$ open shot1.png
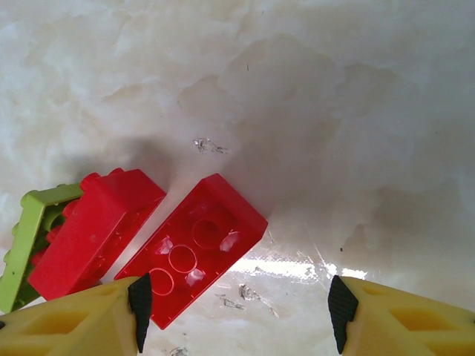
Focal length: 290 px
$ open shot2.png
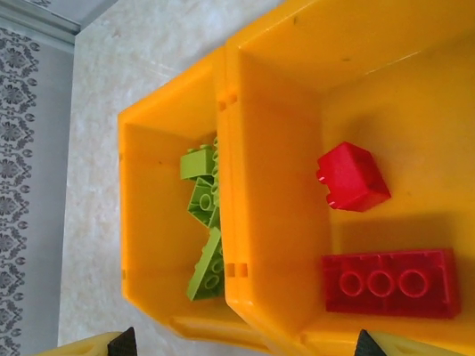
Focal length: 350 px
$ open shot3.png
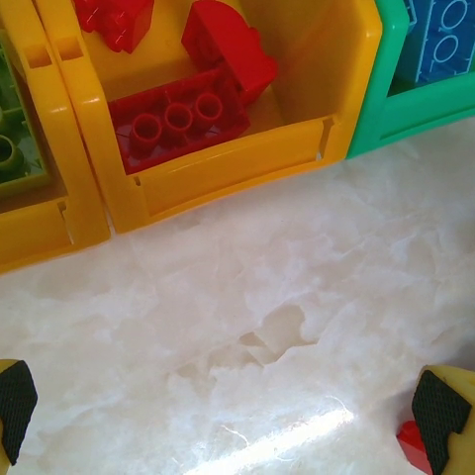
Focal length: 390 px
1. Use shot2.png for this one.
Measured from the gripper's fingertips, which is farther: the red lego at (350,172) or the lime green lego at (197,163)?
the lime green lego
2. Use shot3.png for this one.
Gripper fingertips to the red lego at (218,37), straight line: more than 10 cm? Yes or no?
yes
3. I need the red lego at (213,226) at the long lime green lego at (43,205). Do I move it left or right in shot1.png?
left
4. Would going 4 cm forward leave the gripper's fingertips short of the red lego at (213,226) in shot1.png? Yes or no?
no
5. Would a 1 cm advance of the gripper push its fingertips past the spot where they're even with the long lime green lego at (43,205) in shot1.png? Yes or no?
no
